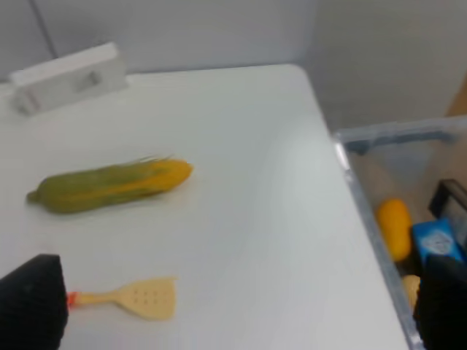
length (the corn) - 21 centimetres
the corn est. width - 5 centimetres
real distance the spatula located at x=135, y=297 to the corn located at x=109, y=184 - 14 centimetres
